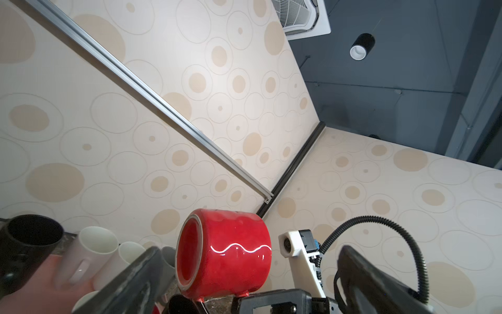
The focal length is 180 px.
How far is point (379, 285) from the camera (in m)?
0.066
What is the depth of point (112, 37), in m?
0.430
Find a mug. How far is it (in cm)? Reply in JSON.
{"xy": [231, 252], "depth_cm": 17.7}
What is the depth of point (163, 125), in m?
0.566
